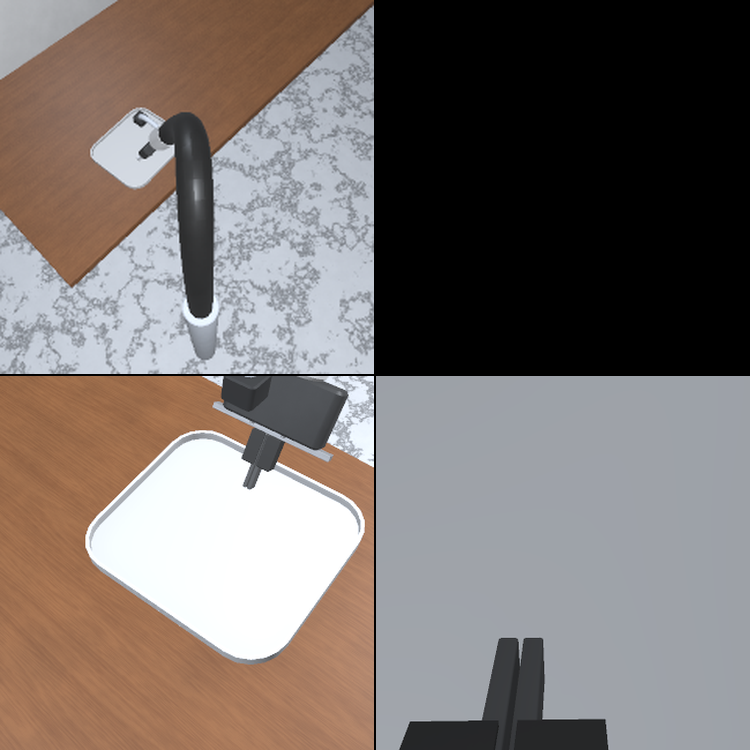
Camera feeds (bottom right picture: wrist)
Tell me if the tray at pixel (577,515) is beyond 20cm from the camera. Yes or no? No.
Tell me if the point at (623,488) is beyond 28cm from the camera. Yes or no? No.
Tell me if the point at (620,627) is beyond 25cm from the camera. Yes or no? No.
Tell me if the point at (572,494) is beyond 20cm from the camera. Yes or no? No.
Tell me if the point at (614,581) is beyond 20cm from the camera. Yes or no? No.
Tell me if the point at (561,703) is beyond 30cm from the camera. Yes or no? No.
